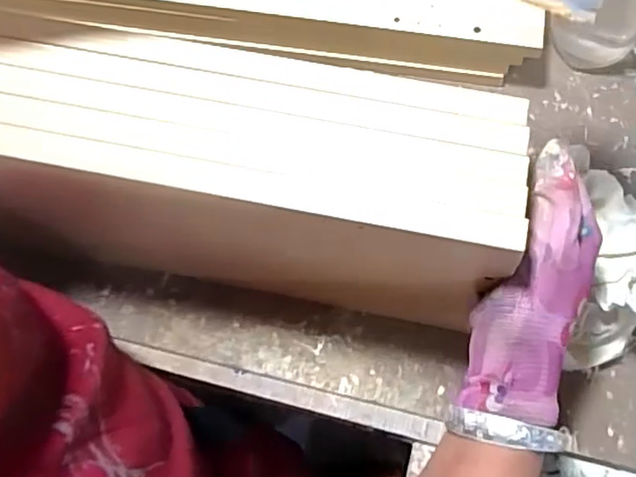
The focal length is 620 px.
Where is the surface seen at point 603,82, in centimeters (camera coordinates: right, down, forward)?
(24.8, -13.3, 49.1)

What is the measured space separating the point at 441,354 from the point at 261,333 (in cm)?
12.8

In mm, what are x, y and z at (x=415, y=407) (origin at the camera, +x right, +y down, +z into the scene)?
(70, 111, 439)

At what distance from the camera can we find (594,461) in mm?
421

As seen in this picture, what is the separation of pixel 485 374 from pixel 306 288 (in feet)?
0.54

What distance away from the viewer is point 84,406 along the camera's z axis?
0.956 feet

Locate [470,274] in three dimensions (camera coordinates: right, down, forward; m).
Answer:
(0.078, 0.017, 0.311)

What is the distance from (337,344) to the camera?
460 mm

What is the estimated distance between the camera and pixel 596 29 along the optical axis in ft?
1.56

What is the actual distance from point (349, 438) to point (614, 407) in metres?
0.58

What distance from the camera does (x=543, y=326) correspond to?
0.29 m

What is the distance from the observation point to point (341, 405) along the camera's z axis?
449 mm

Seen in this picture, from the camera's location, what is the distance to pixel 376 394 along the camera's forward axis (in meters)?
0.45

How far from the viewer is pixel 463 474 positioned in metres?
0.30

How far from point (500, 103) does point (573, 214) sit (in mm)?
67

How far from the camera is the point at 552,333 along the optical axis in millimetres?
296
